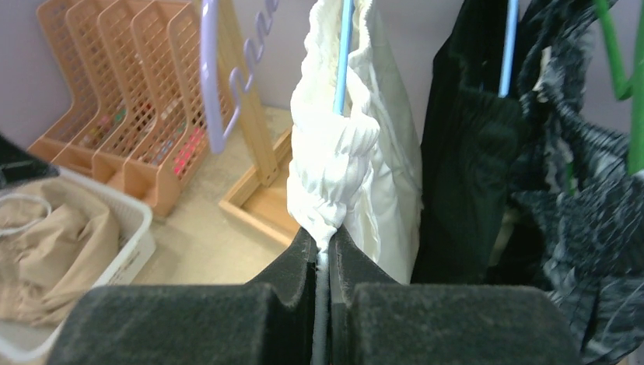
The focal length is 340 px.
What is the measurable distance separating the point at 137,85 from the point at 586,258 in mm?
857

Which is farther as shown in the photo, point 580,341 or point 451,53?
point 451,53

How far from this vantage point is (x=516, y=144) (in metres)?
0.191

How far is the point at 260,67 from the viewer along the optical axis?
770 millimetres

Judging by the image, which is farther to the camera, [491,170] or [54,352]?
[491,170]

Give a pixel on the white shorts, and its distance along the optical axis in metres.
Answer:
(334, 152), 0.113 metres

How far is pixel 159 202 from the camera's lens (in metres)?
0.661

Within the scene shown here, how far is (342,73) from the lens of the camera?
129 mm

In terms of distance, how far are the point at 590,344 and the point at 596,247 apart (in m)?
0.048

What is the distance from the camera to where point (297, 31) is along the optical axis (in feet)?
2.117

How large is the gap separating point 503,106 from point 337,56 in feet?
0.360

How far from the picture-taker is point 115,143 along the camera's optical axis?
74.0cm

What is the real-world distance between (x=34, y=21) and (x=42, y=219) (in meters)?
0.421

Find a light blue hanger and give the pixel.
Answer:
(344, 51)

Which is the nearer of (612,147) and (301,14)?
(612,147)

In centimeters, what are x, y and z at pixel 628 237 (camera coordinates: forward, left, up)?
(14.7, -13.7, -2.5)

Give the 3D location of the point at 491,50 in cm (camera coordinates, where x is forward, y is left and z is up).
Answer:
(30.0, -15.2, 11.8)

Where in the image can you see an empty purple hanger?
(211, 75)

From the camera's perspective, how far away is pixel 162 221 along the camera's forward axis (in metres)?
0.685

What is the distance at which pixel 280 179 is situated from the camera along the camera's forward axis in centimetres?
71.1

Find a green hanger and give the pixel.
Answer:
(636,90)
